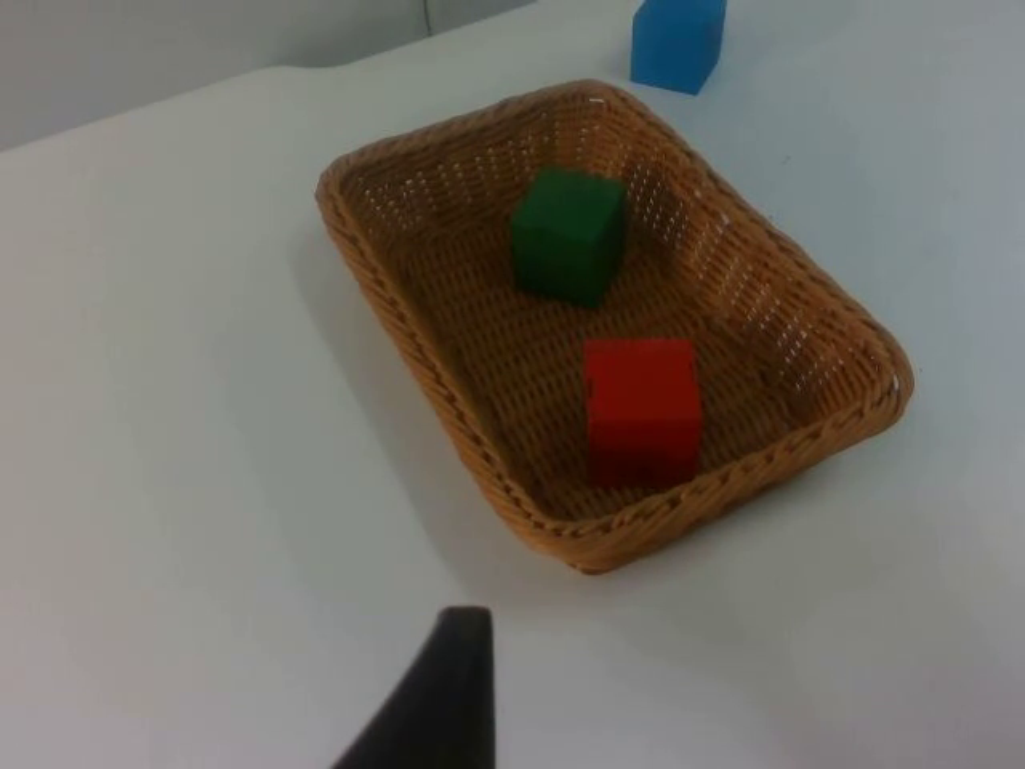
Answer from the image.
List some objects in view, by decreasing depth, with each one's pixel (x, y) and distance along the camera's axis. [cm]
- blue cube: [676, 44]; 65.6 cm
- green cube: [567, 234]; 50.2 cm
- brown wicker basket: [795, 372]; 48.2 cm
- red cube: [644, 410]; 42.4 cm

